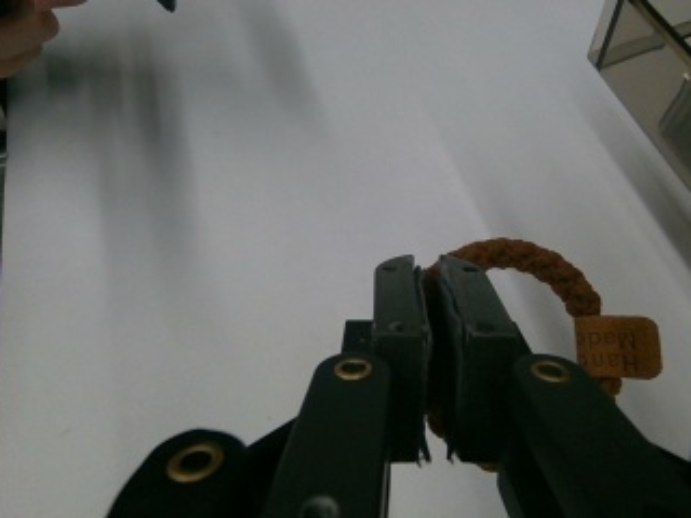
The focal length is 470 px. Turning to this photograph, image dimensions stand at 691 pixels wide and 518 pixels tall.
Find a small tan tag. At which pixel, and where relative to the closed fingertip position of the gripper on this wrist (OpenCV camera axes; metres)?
(618, 348), offset (0.033, 0.008, -0.030)

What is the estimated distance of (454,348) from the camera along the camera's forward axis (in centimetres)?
7.8

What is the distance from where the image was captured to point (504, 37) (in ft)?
0.845

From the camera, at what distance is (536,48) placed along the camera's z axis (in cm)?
25.0

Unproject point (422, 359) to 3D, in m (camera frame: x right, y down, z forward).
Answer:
(0.013, 0.016, 0.075)

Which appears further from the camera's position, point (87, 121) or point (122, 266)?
point (87, 121)

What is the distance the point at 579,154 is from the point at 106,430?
24.7cm

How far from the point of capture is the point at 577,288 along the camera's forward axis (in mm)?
87

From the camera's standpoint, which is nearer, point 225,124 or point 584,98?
point 584,98

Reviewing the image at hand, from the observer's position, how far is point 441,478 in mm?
171

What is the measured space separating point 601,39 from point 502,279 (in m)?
0.098

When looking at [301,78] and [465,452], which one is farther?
[301,78]

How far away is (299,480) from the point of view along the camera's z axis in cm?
5.1

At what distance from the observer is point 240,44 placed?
292 millimetres

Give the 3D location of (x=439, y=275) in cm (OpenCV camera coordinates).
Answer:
(1.9, 0.3, 9.4)

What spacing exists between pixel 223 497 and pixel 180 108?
0.265 meters

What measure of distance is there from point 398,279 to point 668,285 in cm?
15.3

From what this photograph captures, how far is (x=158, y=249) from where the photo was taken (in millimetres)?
239
